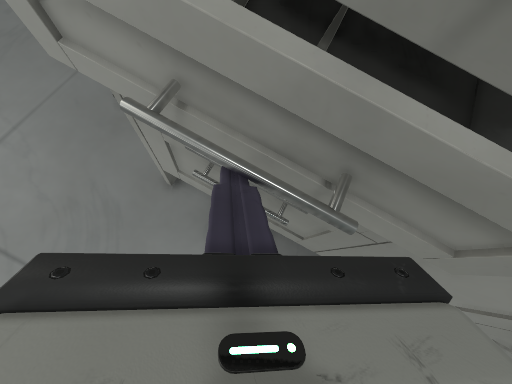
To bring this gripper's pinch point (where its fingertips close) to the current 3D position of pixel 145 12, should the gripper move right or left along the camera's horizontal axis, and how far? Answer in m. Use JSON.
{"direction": "left", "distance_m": 0.047}

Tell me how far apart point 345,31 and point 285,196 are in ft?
0.865

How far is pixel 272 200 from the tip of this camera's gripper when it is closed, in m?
0.299

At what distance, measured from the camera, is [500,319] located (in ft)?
1.472

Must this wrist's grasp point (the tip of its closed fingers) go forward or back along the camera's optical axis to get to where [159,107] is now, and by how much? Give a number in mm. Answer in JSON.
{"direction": "back", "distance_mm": 29}

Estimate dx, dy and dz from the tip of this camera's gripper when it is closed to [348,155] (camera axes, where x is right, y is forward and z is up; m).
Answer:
(0.093, -0.028, 0.016)

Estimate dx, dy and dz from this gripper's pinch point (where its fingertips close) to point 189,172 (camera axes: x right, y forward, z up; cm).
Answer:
(-15.5, 40.2, 3.9)

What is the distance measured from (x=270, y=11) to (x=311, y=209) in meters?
0.266

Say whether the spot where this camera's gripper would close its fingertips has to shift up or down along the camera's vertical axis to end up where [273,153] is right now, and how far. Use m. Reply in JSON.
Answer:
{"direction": "up", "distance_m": 0.025}

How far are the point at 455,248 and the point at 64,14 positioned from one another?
40.9cm

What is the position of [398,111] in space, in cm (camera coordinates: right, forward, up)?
(7.6, 12.3, 4.3)

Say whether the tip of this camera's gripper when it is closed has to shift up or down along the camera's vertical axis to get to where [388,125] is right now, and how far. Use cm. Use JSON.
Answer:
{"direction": "up", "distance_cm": 2.5}

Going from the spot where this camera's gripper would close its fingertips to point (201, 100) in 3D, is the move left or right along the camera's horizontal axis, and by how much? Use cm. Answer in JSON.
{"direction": "left", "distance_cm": 2.8}

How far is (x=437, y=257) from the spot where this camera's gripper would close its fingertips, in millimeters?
224

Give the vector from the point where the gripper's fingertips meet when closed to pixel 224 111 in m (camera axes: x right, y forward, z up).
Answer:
(-0.007, -0.001, 0.059)

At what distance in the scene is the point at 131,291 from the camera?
61mm

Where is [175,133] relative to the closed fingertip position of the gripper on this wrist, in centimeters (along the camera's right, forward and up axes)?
(-3.9, -3.6, 3.1)

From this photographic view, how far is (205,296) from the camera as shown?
0.062 m

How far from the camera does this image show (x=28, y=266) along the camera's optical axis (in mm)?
64

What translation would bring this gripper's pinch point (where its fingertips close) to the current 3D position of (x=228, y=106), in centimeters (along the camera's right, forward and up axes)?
(-0.2, -1.0, 6.1)
